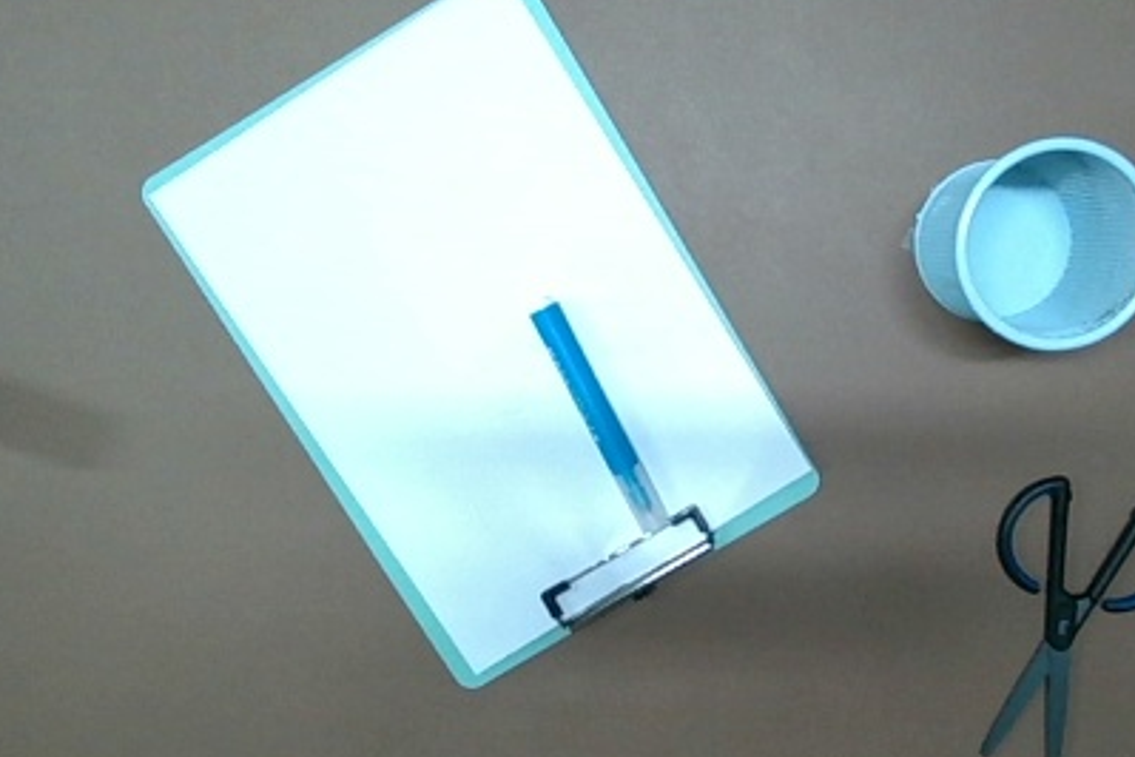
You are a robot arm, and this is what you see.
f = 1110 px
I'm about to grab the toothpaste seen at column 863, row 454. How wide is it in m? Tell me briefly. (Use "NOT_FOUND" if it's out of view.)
NOT_FOUND
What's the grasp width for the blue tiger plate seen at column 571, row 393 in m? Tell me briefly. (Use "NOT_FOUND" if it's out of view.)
NOT_FOUND
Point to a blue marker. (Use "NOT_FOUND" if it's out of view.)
column 593, row 408
